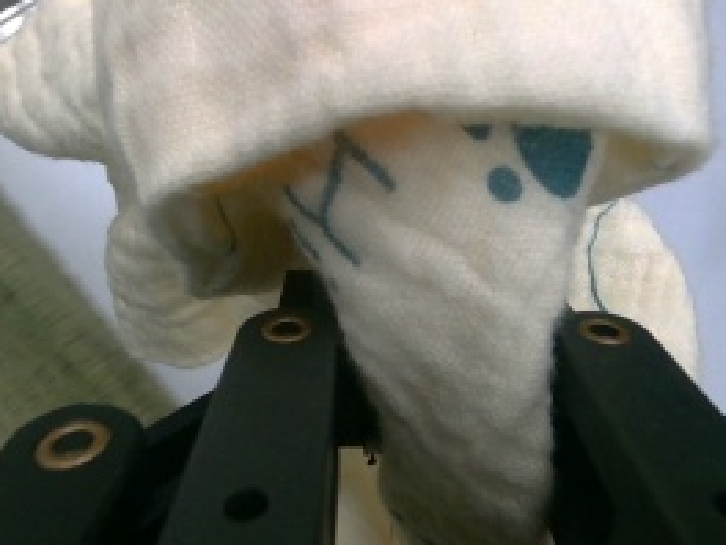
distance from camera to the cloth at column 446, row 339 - 7.3 cm
